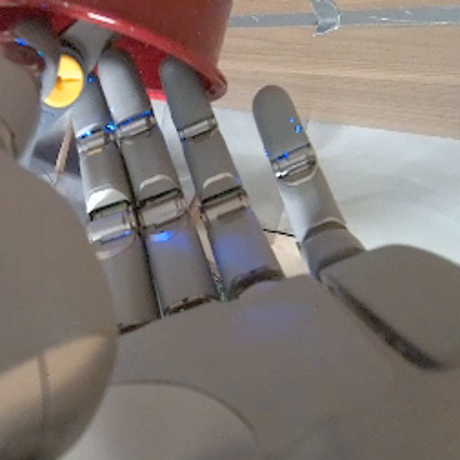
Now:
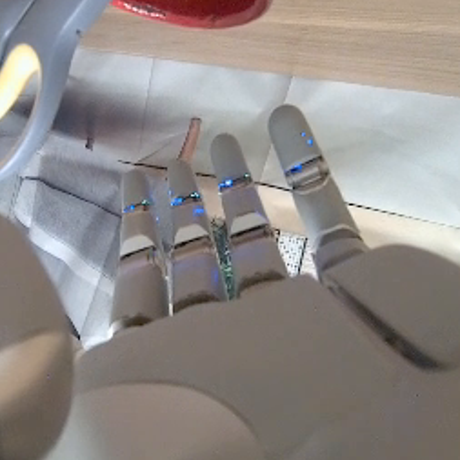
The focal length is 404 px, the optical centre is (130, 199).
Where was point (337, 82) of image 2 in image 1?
[357, 127]
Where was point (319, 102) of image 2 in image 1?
[336, 148]
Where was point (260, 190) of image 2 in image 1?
[279, 238]
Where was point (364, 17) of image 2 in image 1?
[385, 69]
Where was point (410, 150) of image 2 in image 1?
[440, 199]
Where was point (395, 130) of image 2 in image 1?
[423, 177]
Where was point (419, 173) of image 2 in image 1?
[451, 225]
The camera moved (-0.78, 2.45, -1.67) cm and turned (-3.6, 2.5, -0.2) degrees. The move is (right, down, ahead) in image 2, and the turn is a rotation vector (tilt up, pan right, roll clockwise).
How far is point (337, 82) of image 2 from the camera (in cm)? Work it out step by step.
Same point in image 1: (357, 127)
Lens distortion: small, but non-square pixels can throw off triangulation
Depth by eye ~ 49.3 cm
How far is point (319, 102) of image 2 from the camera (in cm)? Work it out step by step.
Same point in image 1: (336, 148)
Lens distortion: small, but non-square pixels can throw off triangulation
Depth by eye ~ 50.3 cm
